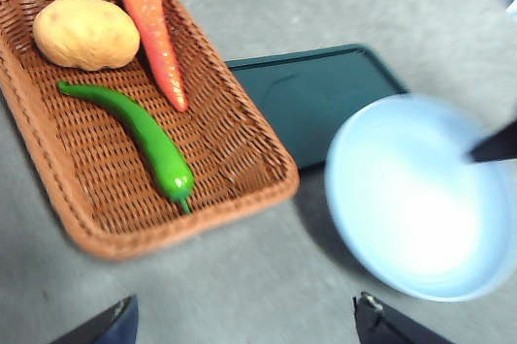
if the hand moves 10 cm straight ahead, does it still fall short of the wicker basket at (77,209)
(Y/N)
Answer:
Y
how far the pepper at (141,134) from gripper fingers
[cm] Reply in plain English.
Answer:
Roughly 28.0 cm.
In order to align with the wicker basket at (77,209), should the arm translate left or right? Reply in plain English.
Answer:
Looks like left.
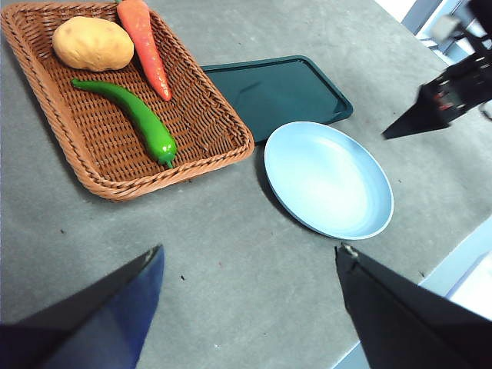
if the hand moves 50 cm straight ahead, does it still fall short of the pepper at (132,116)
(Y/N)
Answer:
N
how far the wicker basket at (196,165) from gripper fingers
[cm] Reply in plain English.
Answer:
Roughly 23.5 cm.
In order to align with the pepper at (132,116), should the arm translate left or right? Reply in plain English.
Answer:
Looks like left.
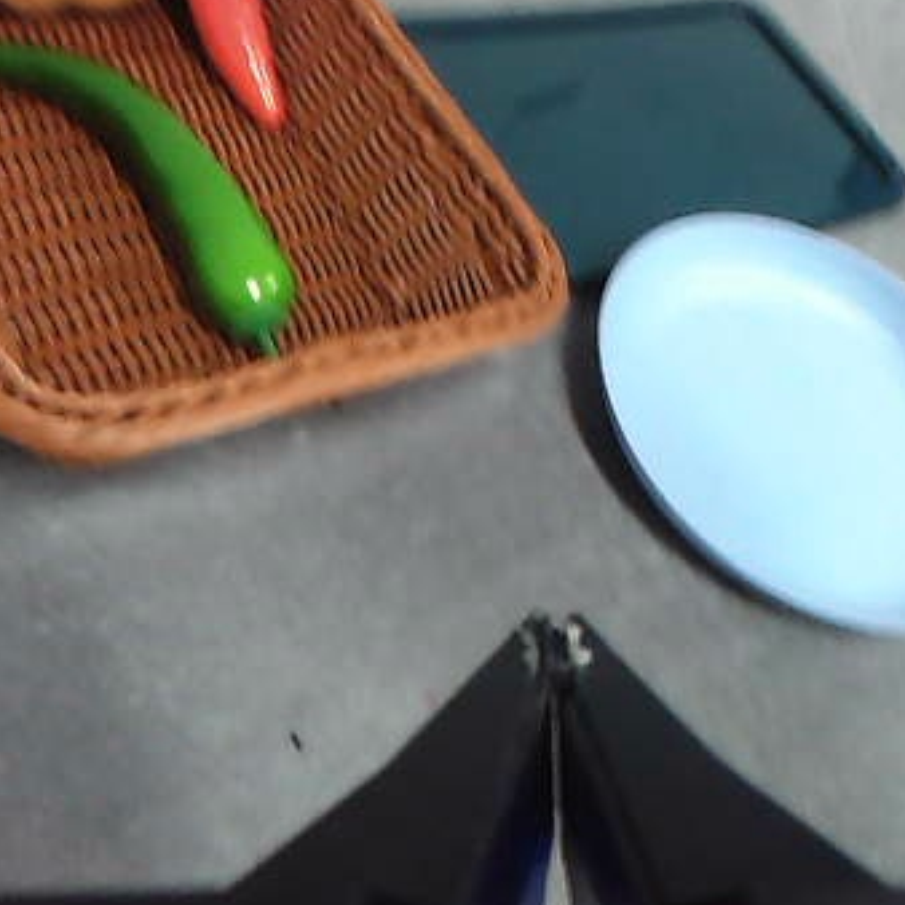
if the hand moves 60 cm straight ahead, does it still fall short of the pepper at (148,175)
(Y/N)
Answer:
N
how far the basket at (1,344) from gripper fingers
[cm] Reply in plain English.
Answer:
Roughly 22.9 cm.
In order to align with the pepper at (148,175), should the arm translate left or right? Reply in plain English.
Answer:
Looks like left.
